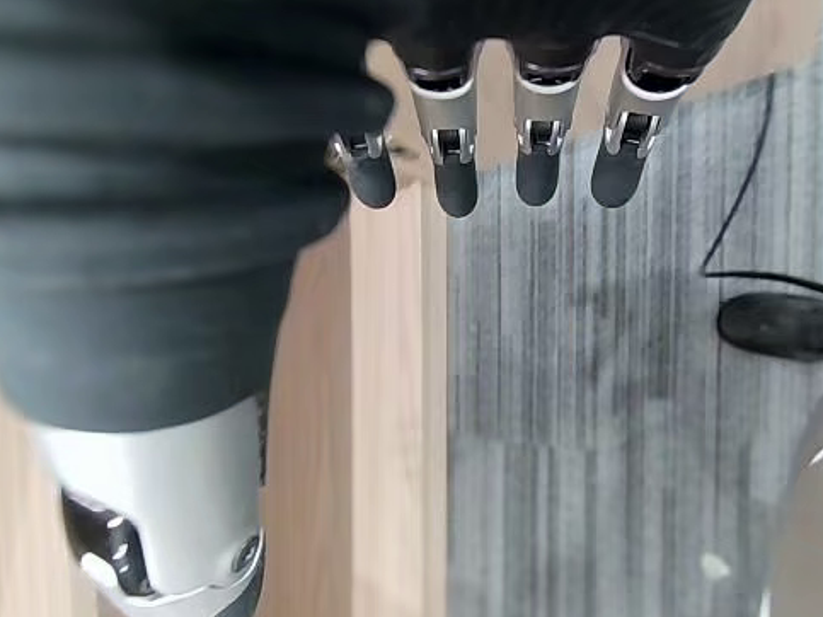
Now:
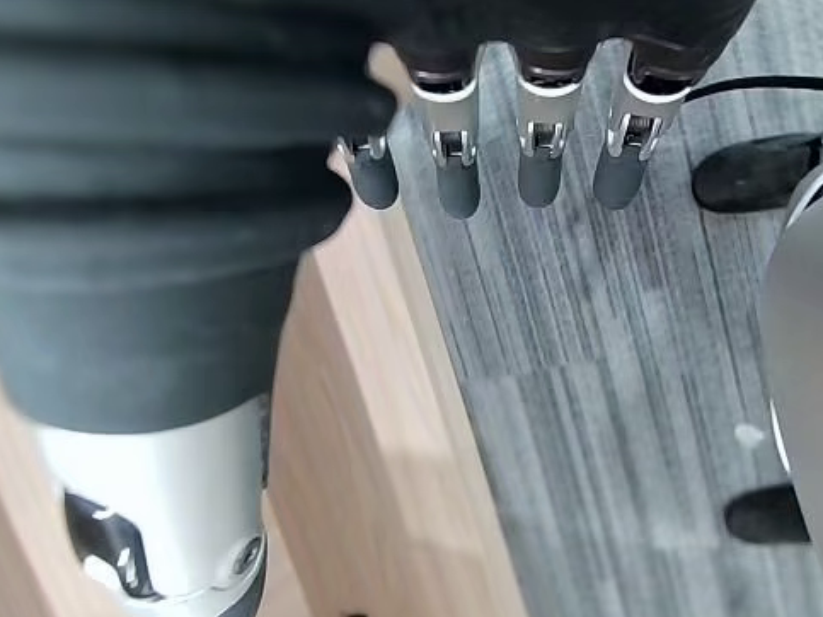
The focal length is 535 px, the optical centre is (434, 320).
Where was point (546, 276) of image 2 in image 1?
[560, 357]
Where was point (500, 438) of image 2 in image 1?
[471, 500]
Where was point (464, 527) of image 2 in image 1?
[411, 578]
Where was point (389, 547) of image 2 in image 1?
[330, 577]
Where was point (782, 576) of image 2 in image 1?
out of view
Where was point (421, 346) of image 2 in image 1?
[424, 388]
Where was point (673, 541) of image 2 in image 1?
out of view
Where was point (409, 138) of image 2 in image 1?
hidden
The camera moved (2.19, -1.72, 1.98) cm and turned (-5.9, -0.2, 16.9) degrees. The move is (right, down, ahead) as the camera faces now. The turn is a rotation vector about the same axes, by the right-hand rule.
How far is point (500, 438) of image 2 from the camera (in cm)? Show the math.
Match in image 1: (471, 500)
Lens distortion: small
Corrected for the turn = (471, 500) rotated by (5.9, 0.2, -16.9) degrees = (513, 423)
Parallax in y = 423 − 438 = -15 px
Pixels from centre = 423 − 320 = 103 px
Depth = (focal length × move down − pixels from centre × move ahead) ÷ parallax = (535 × (-1.72) − 103 × 1.98) ÷ (-15) = (-920.2 − 203.94) ÷ (-15) = -1124.14 ÷ (-15) = 74.9 cm
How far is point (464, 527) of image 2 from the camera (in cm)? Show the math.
Match in image 1: (411, 578)
Lens distortion: small
Corrected for the turn = (411, 578) rotated by (5.9, 0.2, -16.9) degrees = (479, 509)
Parallax in y = 509 − 527 = -18 px
Pixels from centre = 509 − 320 = 189 px
Depth = (focal length × move down − pixels from centre × move ahead) ÷ parallax = (535 × (-1.72) − 189 × 1.98) ÷ (-18) = (-920.2 − 374.22) ÷ (-18) = -1294.42 ÷ (-18) = 71.9 cm
